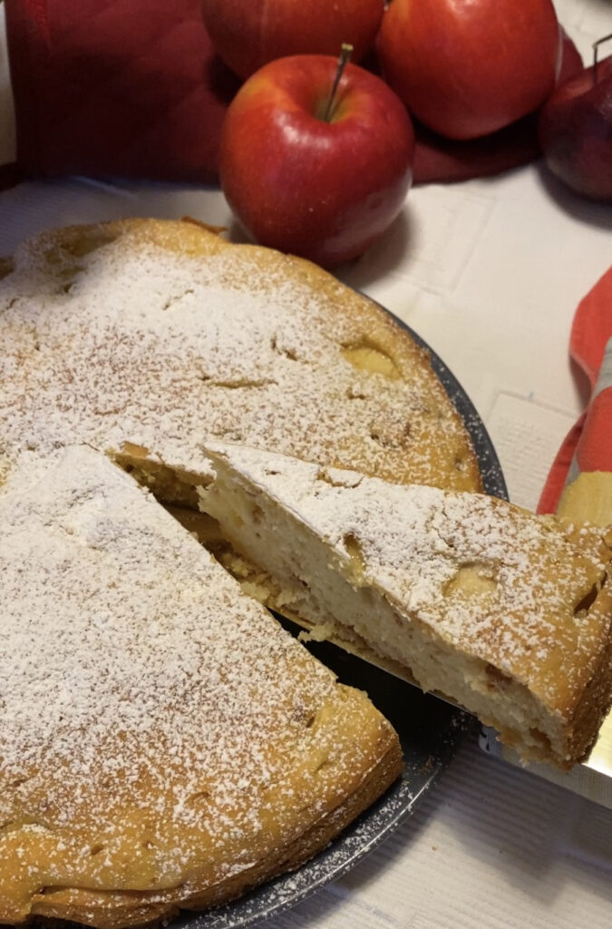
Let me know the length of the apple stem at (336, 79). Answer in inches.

1.2 inches

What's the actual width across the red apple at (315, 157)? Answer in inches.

2.9 inches

